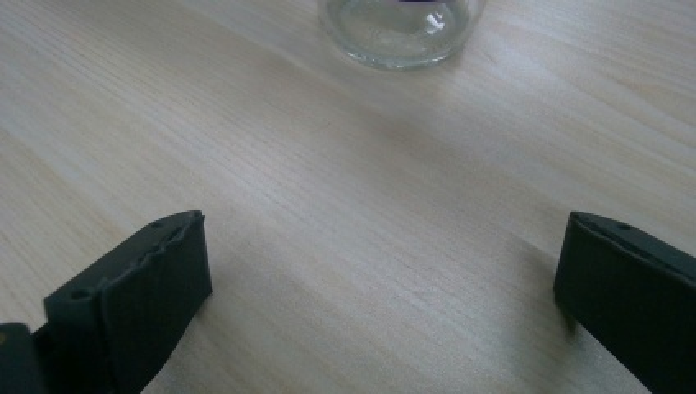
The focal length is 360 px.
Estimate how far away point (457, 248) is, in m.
0.10
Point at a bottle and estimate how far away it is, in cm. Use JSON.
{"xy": [399, 35], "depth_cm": 14.1}
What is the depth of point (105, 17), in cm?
14.8
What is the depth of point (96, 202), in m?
0.11
